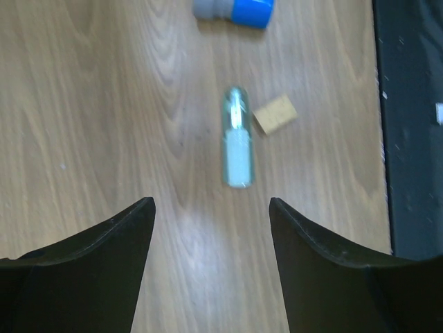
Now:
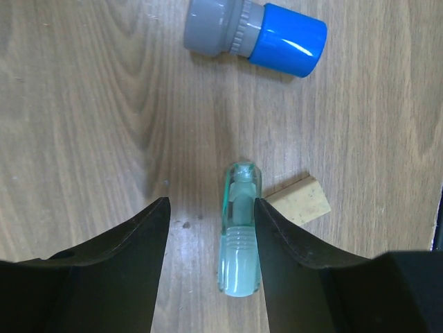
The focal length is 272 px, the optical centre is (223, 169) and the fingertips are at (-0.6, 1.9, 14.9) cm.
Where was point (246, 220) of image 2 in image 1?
[240, 125]
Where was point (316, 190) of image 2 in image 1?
[285, 99]
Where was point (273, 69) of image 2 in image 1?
[247, 26]
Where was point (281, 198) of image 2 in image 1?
[262, 108]
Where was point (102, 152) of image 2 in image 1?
[142, 90]
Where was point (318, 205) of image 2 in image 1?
[287, 110]
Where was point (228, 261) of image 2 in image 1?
[229, 157]
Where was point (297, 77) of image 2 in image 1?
[263, 30]
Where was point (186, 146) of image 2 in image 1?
[197, 82]
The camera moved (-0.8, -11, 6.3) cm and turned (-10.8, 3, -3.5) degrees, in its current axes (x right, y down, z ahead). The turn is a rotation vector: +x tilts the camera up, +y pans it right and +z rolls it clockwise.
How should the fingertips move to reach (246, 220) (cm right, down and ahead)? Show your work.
Same point in image 1: (240, 125)
Lens distortion: small
With the camera's turn undone = (240, 125) rotated by (10.8, -3, 3.5) degrees = (231, 71)
Shift in y = 71 - 220 = -149 px
Pixels from centre = 71 - 169 = -98 px
Depth = (focal length × move down - pixels from centre × move ahead) / shift = (272 × (-11) - (-98) × 6.3) / (-149) = (-2992 - (-617.4)) / (-149) = -2374.6 / (-149) = 15.9 cm
Right of the camera = (x - centre x) × depth / focal length = (246 - 223) × 15.9 / 272 = 1.3 cm
Down from the camera = (y - centre y) × depth / focal length = (220 - 169) × 15.9 / 272 = 3.0 cm
From the fingertips = (right, down, depth) - fingertips = (1.3, 3.0, 15.9) - (-0.6, 1.9, 14.9) = (1.9, 1.1, 1.0) cm
Between the fingers? maybe
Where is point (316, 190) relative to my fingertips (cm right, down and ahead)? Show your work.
Same point in image 1: (285, 99)
Lens distortion: small
With the camera's turn undone = (285, 99) rotated by (10.8, -3, 3.5) degrees = (280, 46)
Shift in y = 46 - 190 = -144 px
Pixels from centre = 46 - 169 = -123 px
Depth = (focal length × move down - pixels from centre × move ahead) / shift = (272 × (-11) - (-123) × 6.3) / (-144) = (-2992 - (-774.9)) / (-144) = -2217.1 / (-144) = 15.4 cm
Right of the camera = (x - centre x) × depth / focal length = (316 - 223) × 15.4 / 272 = 5.3 cm
Down from the camera = (y - centre y) × depth / focal length = (190 - 169) × 15.4 / 272 = 1.2 cm
From the fingertips = (right, down, depth) - fingertips = (5.3, 1.2, 15.4) - (-0.6, 1.9, 14.9) = (5.9, -0.7, 0.5) cm
Between the fingers? no
